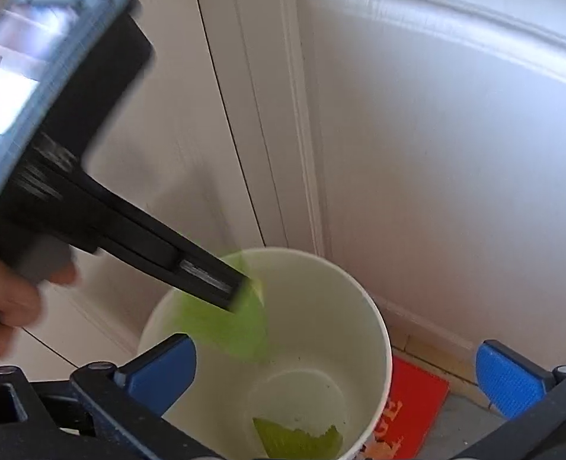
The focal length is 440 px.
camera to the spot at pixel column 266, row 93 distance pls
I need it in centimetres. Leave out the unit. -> 50.3
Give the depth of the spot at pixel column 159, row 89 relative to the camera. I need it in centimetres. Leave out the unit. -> 46.8
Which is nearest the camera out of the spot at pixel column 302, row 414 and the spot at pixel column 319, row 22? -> spot at pixel column 319, row 22
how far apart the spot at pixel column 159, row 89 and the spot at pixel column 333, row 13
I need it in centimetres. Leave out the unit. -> 21.7
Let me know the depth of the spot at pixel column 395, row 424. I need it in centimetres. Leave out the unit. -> 58.7
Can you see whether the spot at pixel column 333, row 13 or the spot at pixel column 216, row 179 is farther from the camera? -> spot at pixel column 216, row 179
